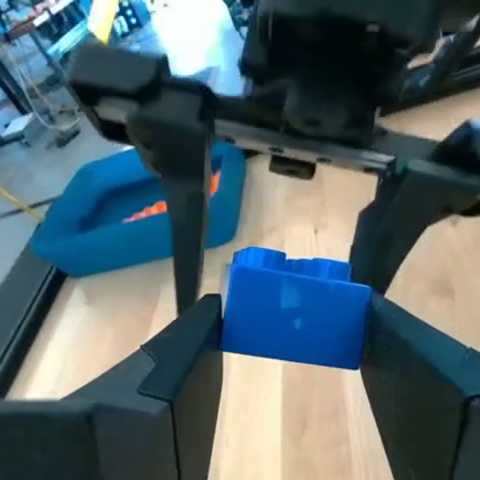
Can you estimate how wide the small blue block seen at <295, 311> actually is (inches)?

From the image, the width of the small blue block seen at <295, 311> is estimated at 1.3in.

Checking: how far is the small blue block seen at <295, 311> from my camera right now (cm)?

Seen from the camera, the small blue block seen at <295, 311> lies at a depth of 9.8cm.

